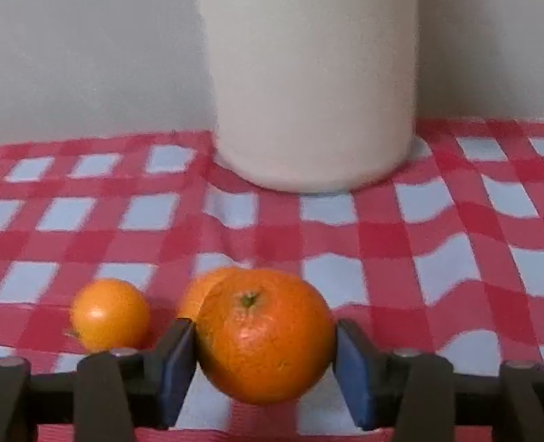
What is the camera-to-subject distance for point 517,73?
0.378 meters

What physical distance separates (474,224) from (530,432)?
19.5cm

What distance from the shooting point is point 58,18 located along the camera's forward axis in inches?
15.09

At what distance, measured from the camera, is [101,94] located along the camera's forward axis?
0.421 m

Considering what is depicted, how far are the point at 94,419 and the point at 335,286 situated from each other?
174 mm

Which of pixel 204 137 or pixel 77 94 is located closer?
pixel 204 137

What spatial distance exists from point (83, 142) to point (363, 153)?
220 mm

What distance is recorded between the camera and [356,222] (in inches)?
10.82

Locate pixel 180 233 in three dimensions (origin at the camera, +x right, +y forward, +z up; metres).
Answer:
(-0.049, 0.276, -0.007)

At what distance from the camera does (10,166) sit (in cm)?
36.4

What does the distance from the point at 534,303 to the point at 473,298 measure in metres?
0.036

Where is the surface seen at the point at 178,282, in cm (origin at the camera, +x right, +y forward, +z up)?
(-4.4, 24.5, -2.9)

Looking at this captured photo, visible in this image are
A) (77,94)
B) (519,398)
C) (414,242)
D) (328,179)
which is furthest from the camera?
(77,94)

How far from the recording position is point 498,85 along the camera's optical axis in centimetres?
38.6

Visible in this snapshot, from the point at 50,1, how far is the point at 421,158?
1.033ft

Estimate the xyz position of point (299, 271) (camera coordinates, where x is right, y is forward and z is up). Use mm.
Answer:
(13, 247, -24)

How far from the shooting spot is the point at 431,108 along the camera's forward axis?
401 millimetres

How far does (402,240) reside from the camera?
25.9 centimetres

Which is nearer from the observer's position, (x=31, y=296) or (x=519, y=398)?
(x=519, y=398)

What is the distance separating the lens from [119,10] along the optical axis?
0.379 m

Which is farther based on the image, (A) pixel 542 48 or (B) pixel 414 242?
(A) pixel 542 48

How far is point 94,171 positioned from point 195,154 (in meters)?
0.072

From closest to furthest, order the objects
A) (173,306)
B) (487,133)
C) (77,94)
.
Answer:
(173,306) < (487,133) < (77,94)
